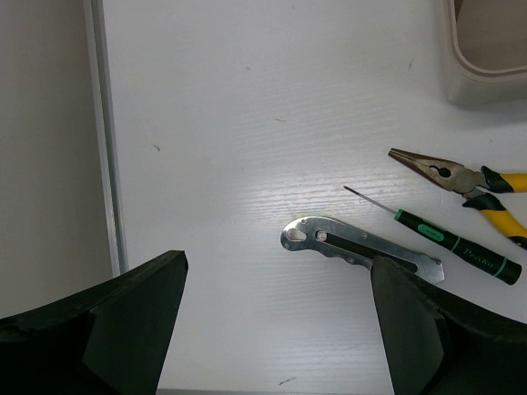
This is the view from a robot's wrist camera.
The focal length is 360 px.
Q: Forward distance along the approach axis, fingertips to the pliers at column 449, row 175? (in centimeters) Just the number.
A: 12.2
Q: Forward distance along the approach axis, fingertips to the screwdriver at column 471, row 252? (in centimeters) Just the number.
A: 7.0
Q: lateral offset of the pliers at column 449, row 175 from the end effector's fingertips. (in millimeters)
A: 128 right
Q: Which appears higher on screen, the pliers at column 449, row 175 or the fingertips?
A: the pliers at column 449, row 175
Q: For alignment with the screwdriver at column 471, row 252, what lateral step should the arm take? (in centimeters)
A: 14.1 right
